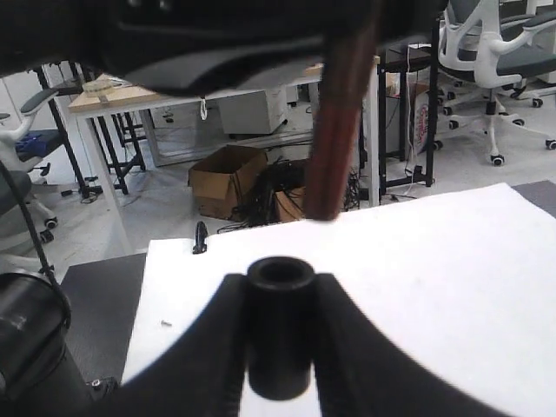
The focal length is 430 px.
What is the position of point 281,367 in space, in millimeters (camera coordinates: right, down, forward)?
(1, 45, 108)

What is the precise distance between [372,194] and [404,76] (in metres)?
0.616

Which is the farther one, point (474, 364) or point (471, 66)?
point (471, 66)

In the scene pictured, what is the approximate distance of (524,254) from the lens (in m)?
0.553

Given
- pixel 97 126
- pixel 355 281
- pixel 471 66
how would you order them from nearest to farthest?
pixel 355 281 → pixel 471 66 → pixel 97 126

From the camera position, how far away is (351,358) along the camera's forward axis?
0.077 metres

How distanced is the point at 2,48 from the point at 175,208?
2.129 metres

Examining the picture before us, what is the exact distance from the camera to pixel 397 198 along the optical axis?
199.1 centimetres

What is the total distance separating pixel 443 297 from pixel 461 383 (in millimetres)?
116

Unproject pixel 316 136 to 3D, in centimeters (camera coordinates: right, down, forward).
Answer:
(0.8, -1.1, 8.8)

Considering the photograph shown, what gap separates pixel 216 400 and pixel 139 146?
3027mm

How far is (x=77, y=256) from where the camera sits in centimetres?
192.2

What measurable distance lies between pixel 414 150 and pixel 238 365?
2299 mm

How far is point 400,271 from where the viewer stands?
0.556 meters

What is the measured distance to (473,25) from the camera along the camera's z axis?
6.454 feet

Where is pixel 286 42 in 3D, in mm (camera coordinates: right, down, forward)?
(1, -29, 84)

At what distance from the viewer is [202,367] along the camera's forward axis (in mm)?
73

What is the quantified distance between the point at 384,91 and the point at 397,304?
1.453m

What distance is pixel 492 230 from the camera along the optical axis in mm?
608

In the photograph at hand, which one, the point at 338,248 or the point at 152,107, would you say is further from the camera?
the point at 152,107

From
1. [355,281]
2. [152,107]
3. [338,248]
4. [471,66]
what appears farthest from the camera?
[471,66]

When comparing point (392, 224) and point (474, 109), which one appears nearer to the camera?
point (392, 224)

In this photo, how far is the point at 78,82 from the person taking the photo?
83.62 inches
